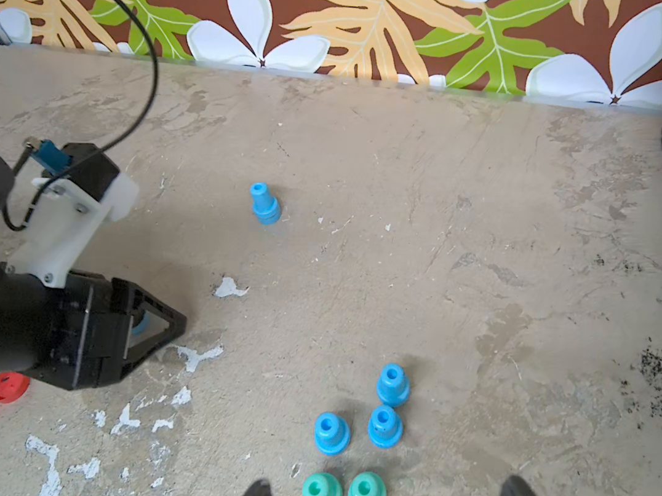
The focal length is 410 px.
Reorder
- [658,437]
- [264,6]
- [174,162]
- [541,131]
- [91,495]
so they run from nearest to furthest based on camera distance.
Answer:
[658,437] → [91,495] → [541,131] → [174,162] → [264,6]

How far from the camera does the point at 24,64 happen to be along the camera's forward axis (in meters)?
0.700

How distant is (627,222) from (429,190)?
20.3cm

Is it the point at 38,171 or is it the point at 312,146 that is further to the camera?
the point at 312,146

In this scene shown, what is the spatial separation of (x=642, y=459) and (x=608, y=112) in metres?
0.389

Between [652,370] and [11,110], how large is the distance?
0.802 m

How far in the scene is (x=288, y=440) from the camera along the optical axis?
31.6cm

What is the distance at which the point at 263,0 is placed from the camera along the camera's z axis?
58.6 cm

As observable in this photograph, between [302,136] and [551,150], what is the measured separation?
0.973 ft

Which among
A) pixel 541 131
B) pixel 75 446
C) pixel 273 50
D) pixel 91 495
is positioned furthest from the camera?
pixel 273 50

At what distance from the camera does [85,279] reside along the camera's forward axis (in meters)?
0.283

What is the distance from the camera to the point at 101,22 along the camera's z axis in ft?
2.319

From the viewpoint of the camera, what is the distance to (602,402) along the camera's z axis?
0.292m

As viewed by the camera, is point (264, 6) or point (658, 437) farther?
point (264, 6)

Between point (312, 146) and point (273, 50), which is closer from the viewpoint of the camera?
point (312, 146)

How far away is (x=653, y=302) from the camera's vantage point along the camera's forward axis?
33.1 cm

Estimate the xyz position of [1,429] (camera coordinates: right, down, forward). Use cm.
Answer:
(-25.5, 13.5, 35.9)

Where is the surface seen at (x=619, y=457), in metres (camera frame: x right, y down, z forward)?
(0.209, 0.141, 0.270)

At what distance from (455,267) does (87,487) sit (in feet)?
1.098

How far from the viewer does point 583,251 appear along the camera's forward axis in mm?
372

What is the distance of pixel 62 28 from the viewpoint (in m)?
0.741

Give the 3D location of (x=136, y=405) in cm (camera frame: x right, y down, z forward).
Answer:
(-15.3, 11.9, 35.3)

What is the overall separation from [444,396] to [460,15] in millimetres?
433
